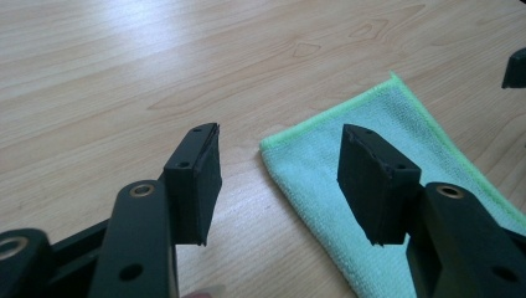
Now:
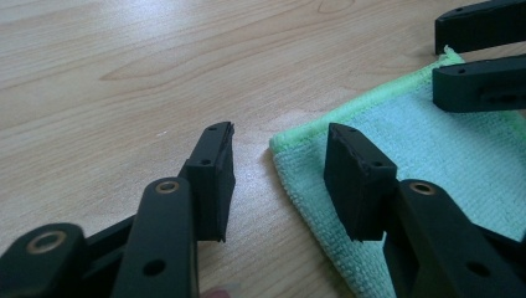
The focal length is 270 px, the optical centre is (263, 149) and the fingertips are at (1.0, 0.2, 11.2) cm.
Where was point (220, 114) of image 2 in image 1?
[226, 129]
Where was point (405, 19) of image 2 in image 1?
[358, 58]
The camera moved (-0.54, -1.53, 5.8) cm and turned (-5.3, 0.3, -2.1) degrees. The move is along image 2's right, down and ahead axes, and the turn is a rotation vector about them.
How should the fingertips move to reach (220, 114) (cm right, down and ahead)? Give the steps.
Match in image 1: (226, 129)
Lens distortion: small
With the camera's turn undone = (226, 129) rotated by (5.3, -0.3, 2.1) degrees = (225, 102)
Parallax in y = 102 - 114 = -12 px
Pixels from centre = 102 - 149 = -47 px
Depth = (focal length · move down - pixels from centre · move ahead) / parallax = (270 · (-1.53) - (-47) · 5.8) / (-12) = (-413.1 - (-272.6)) / (-12) = -140.5 / (-12) = 11.7 cm
Right of the camera = (x - centre x) · depth / focal length = (220 - 263) · 11.7 / 270 = -1.9 cm
Down from the camera = (y - centre y) · depth / focal length = (114 - 149) · 11.7 / 270 = -1.5 cm
Offset = (right, down, depth) - fingertips = (-1.9, -1.5, 11.7) - (1.0, 0.2, 11.2) = (-2.9, -1.7, 0.5) cm
Would closing now pinch that exact spot? maybe
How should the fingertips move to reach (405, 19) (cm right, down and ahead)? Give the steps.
Match in image 1: (358, 58)
Lens distortion: small
With the camera's turn undone = (358, 58) rotated by (5.3, -0.3, 2.1) degrees = (364, 33)
Parallax in x = 364 - 405 = -41 px
Pixels from centre = 364 - 263 = 101 px
Depth = (focal length · move right - pixels from centre · move ahead) / parallax = (270 · (-0.54) - 101 · 5.8) / (-41) = (-145.8 - 585.8) / (-41) = -731.6 / (-41) = 17.8 cm
Right of the camera = (x - centre x) · depth / focal length = (405 - 263) · 17.8 / 270 = 9.4 cm
Down from the camera = (y - centre y) · depth / focal length = (19 - 149) · 17.8 / 270 = -8.6 cm
Offset = (right, down, depth) - fingertips = (9.4, -8.6, 17.8) - (1.0, 0.2, 11.2) = (8.4, -8.8, 6.6) cm
Would closing now pinch that exact spot? no
